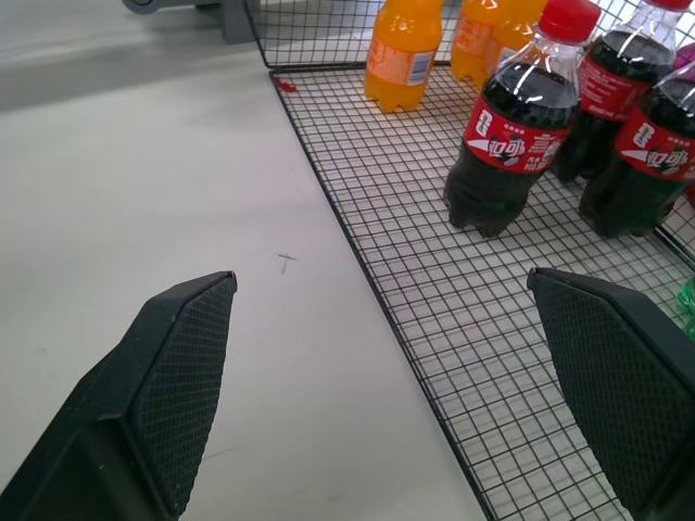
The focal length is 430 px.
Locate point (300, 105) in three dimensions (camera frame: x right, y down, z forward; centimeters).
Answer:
(-4.3, -15.0, 41.2)

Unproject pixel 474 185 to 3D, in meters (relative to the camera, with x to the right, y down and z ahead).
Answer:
(0.089, -0.052, 0.293)

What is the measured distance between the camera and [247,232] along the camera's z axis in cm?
29.5

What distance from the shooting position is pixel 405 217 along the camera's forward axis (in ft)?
1.09

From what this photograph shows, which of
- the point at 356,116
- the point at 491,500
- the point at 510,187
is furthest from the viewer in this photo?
the point at 356,116

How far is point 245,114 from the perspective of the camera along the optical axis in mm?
387

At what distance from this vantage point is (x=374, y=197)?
343mm

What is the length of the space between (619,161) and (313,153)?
232mm

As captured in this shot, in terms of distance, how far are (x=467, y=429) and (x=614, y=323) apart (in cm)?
17.9

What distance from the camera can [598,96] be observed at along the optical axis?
315 mm

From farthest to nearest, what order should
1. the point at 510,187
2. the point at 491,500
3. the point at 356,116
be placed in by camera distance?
the point at 356,116 > the point at 510,187 > the point at 491,500

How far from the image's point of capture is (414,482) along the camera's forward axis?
0.21 meters

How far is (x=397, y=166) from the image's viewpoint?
0.37m

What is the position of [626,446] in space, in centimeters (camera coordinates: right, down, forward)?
(4.5, 3.0, 6.8)

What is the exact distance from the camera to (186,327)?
72 millimetres

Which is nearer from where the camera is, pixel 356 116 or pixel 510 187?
pixel 510 187

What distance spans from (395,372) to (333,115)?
264 millimetres

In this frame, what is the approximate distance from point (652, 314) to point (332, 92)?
1.362 ft

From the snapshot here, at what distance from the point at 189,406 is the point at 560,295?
7.4 cm

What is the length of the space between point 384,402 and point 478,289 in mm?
111

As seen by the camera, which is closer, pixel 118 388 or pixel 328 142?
pixel 118 388

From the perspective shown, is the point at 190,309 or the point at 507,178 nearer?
the point at 190,309

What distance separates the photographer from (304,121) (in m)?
0.40
